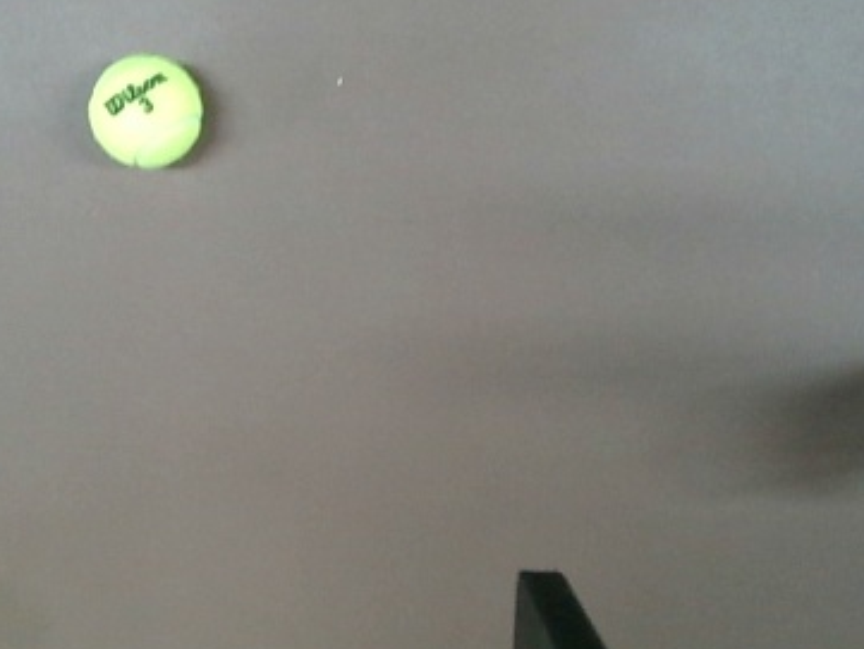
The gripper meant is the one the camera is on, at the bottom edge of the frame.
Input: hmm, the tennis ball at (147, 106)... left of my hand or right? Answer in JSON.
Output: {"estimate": "left"}
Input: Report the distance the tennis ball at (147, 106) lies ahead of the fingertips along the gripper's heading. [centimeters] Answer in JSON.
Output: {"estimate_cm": 39.2}
